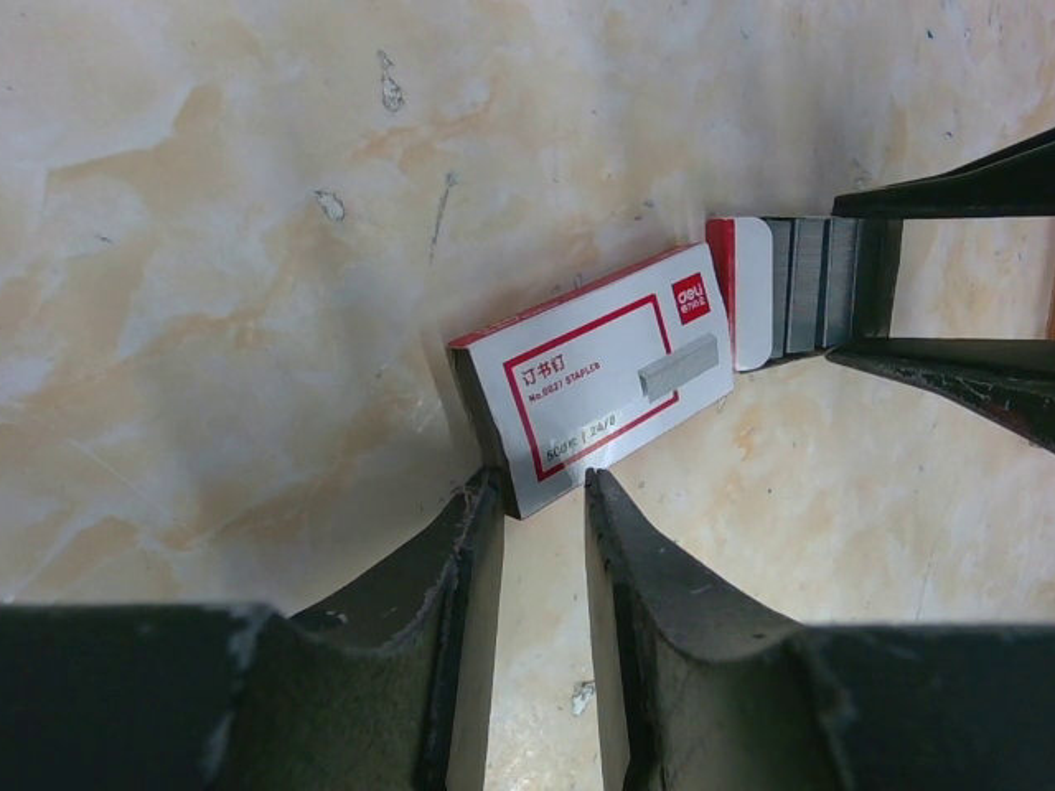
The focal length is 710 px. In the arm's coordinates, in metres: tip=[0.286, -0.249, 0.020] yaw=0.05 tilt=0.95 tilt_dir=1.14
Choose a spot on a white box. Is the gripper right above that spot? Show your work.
White box: pixel (599, 366)
Where the gripper would land: (540, 488)
Gap right in the image ≈ 0.013 m
Gap up in the image ≈ 0.025 m
Image right, in the arm's axes = (cos(yaw), sin(yaw)) = (cos(0.05), sin(0.05)) = (0.999, 0.050)
Image up, in the arm's axes = (-sin(yaw), cos(yaw)) = (-0.050, 0.999)
Move = gap right × image right + gap up × image up = 0.013 × (0.999, 0.050) + 0.025 × (-0.050, 0.999) = (0.012, 0.026) m
Target = tip + move = (0.286, -0.249) + (0.012, 0.026) = (0.298, -0.223) m
Length of the move = √(0.012² + 0.026²) = 0.029 m
Lined up (within 0.02 m)? 0.029 ≥ 0.02, so no
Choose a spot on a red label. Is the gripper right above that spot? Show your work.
Red label: pixel (691, 297)
Where the gripper would land: (540, 488)
Gap right in the image ≈ 0.040 m
Gap up in the image ≈ 0.042 m
Image right, in the arm's axes = (cos(yaw), sin(yaw)) = (cos(0.05), sin(0.05)) = (0.999, 0.050)
Image up, in the arm's axes = (-sin(yaw), cos(yaw)) = (-0.050, 0.999)
Move = gap right × image right + gap up × image up = 0.040 × (0.999, 0.050) + 0.042 × (-0.050, 0.999) = (0.038, 0.044) m
Target = tip + move = (0.286, -0.249) + (0.038, 0.044) = (0.324, -0.205) m
Length of the move = √(0.038² + 0.044²) = 0.058 m
Lined up (within 0.02 m)? 0.058 ≥ 0.02, so no
